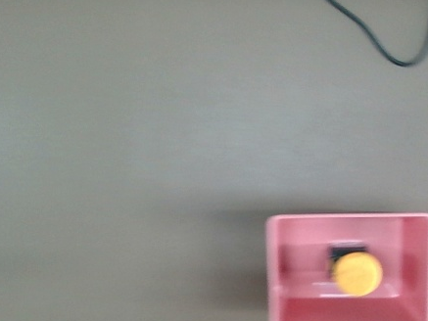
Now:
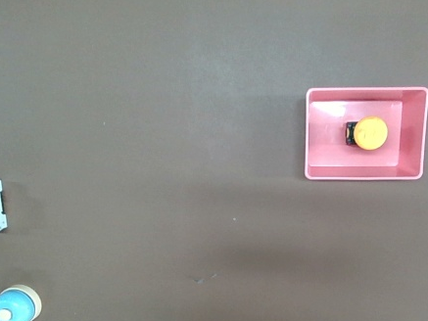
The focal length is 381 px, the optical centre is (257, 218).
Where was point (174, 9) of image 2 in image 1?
[113, 109]
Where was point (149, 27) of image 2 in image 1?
[83, 131]
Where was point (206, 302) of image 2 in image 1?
out of view
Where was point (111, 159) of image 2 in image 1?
[39, 285]
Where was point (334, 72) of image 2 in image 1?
[312, 182]
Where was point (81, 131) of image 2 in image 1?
[4, 252]
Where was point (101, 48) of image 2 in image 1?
[27, 156]
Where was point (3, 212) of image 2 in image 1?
out of view
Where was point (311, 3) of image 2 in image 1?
[280, 99]
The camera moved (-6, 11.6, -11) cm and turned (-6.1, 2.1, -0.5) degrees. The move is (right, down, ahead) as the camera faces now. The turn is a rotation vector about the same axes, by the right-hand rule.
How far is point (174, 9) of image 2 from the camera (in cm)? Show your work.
In image 1: (113, 109)
Lens distortion: small
Corrected for the turn = (113, 109) rotated by (6.1, -2.1, 0.5) degrees = (92, 60)
Shift in x = 92 - 174 = -82 px
Pixels from centre = 92 - 257 = -165 px
Depth = (focal length × move right - pixels from centre × move ahead) / shift = (381 × (-6) - (-165) × (-11)) / (-82) = (-2286 - 1815) / (-82) = -4101 / (-82) = 50.0 cm
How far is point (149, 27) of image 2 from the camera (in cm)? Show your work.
In image 1: (83, 131)
Lens distortion: small
Corrected for the turn = (83, 131) rotated by (6.1, -2.1, 0.5) degrees = (61, 83)
Shift in x = 61 - 149 = -88 px
Pixels from centre = 61 - 257 = -196 px
Depth = (focal length × move right - pixels from centre × move ahead) / shift = (381 × (-6) - (-196) × (-11)) / (-88) = (-2286 - 2156) / (-88) = -4442 / (-88) = 50.5 cm
